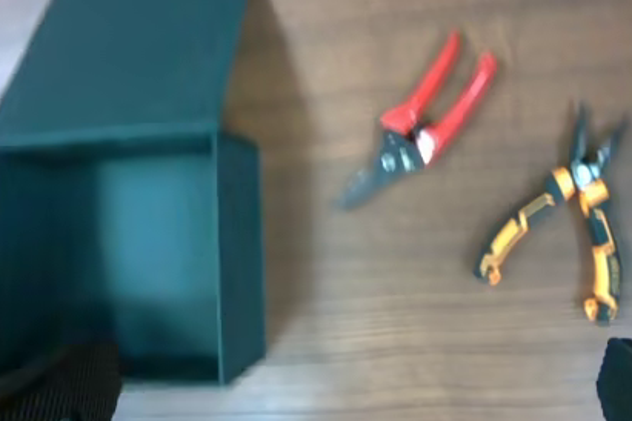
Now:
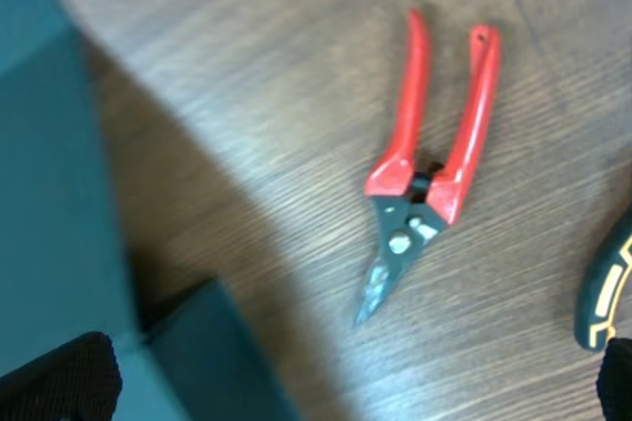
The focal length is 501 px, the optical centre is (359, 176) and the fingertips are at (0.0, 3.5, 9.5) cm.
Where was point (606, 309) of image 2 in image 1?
[499, 252]
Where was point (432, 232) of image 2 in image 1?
[410, 164]
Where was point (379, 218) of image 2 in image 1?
[379, 141]
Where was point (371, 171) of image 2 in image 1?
[388, 110]
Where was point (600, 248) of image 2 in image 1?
[509, 213]
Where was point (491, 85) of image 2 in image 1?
[481, 87]
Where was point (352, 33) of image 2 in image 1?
[414, 32]
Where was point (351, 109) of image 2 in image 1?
[393, 75]
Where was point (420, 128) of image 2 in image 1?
[429, 100]
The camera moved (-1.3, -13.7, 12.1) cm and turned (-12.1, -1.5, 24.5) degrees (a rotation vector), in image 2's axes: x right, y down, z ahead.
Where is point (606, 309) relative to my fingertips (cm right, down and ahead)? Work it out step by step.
In image 1: (499, 252)
Lens distortion: small
With the camera's turn undone = (499, 252) rotated by (12.1, 1.5, -24.5) degrees = (510, 81)
Shift in y = 81 − 309 = -228 px
Pixels from centre = 81 − 176 = -95 px
Depth = (focal length × move down − pixels from centre × move ahead) / shift = (501 × (-13.7) − (-95) × 12.1) / (-228) = (-6863.7 − (-1149.5)) / (-228) = -5714.2 / (-228) = 25.1 cm
Right of the camera = (x − centre x) × depth / focal length = (606 − 359) × 25.1 / 501 = 12.4 cm
Down from the camera = (y − centre y) × depth / focal length = (309 − 176) × 25.1 / 501 = 6.7 cm
From the fingertips = (right, down, depth) − fingertips = (12.4, 6.7, 25.1) − (0.0, 3.5, 9.5) = (12.4, 3.2, 15.6) cm
Would closing now pinch that exact spot? no
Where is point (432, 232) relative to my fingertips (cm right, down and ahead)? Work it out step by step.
In image 1: (410, 164)
Lens distortion: small
With the camera's turn undone = (410, 164) rotated by (12.1, 1.5, -24.5) degrees = (392, 35)
Shift in y = 35 − 232 = -197 px
Pixels from centre = 35 − 176 = -141 px
Depth = (focal length × move down − pixels from centre × move ahead) / shift = (501 × (-13.7) − (-141) × 12.1) / (-197) = (-6863.7 − (-1706.1)) / (-197) = -5157.6 / (-197) = 26.2 cm
Right of the camera = (x − centre x) × depth / focal length = (432 − 359) × 26.2 / 501 = 3.8 cm
Down from the camera = (y − centre y) × depth / focal length = (232 − 176) × 26.2 / 501 = 2.9 cm
From the fingertips = (right, down, depth) − fingertips = (3.8, 2.9, 26.2) − (0.0, 3.5, 9.5) = (3.8, -0.6, 16.7) cm
Would closing now pinch that exact spot? no
